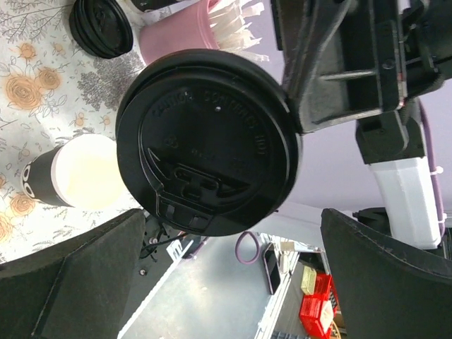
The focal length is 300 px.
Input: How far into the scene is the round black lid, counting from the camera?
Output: ~0.129 m
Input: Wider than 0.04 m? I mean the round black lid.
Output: yep
